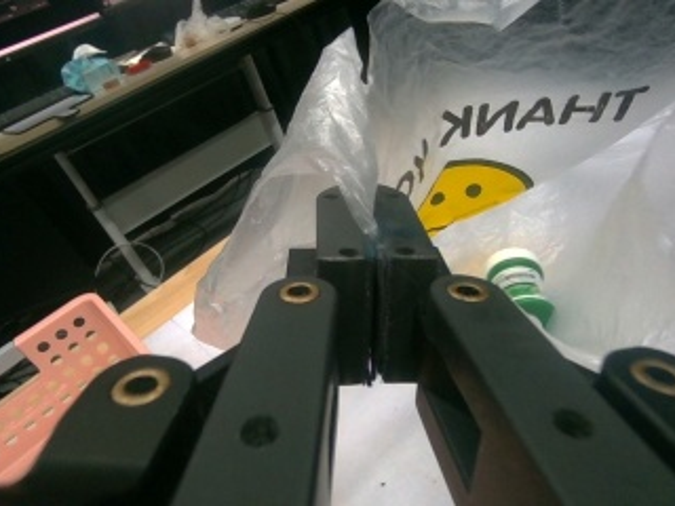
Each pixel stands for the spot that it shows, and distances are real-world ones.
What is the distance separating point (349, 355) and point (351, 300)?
11 millimetres

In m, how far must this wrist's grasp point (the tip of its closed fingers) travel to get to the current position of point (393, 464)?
0.212

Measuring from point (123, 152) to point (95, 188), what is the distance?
152mm

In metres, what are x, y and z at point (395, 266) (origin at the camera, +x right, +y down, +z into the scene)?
(0.011, 0.003, 0.086)

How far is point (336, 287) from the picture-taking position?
0.088 metres

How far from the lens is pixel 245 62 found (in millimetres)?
1670

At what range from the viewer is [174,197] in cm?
173.8

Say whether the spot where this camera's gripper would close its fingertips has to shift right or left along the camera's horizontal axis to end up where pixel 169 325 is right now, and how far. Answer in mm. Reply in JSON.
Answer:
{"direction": "left", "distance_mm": 165}

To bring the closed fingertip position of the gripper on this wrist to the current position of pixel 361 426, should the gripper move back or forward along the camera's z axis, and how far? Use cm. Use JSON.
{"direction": "forward", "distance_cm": 19.0}

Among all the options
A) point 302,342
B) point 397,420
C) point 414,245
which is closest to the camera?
point 302,342

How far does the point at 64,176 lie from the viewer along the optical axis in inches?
56.58

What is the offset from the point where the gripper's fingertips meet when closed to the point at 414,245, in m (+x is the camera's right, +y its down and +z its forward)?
(0.011, 0.003, -0.016)

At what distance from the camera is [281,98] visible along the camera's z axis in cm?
183.5

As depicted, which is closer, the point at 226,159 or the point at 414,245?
the point at 414,245

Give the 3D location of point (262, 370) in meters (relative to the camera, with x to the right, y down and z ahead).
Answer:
(-0.010, 0.016, 0.061)

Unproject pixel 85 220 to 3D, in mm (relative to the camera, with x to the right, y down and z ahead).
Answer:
(-849, -110, 1531)

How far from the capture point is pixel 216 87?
169.4 centimetres

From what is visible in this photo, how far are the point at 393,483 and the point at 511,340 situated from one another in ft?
0.758

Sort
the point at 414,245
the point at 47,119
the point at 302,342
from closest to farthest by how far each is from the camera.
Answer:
the point at 302,342 < the point at 414,245 < the point at 47,119

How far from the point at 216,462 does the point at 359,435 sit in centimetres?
26.5

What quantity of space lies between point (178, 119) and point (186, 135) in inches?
2.72

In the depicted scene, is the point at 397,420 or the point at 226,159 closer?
the point at 397,420

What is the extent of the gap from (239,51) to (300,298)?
1.279m

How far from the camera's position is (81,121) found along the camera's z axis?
998 millimetres

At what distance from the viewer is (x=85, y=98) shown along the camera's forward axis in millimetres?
1145

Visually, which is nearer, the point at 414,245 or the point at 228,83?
the point at 414,245

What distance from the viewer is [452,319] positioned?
71mm
